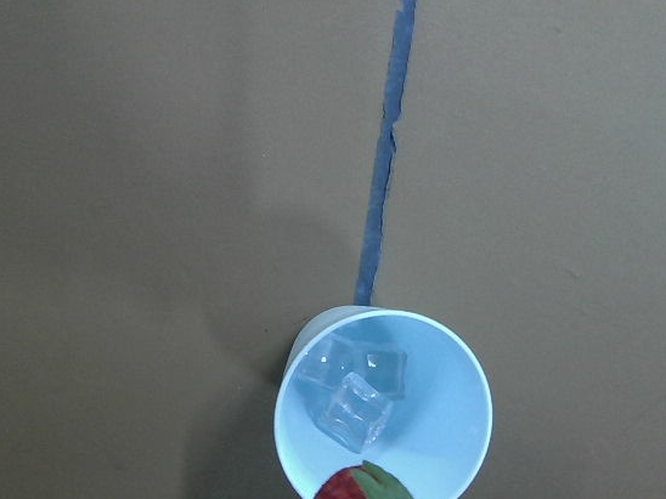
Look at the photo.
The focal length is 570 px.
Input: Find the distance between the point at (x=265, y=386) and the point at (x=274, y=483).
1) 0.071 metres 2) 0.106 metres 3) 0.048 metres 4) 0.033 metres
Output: 3
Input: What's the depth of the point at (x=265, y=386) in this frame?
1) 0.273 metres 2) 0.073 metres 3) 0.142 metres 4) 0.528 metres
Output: 1
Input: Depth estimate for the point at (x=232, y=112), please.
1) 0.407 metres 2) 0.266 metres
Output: 2
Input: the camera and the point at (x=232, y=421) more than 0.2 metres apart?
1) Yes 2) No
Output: 1
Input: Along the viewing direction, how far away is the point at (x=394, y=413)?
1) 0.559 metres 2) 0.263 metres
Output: 2
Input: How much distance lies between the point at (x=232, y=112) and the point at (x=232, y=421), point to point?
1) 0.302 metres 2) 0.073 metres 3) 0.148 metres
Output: 3
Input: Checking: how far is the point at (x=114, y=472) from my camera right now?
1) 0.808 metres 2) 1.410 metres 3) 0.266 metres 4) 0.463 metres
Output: 3
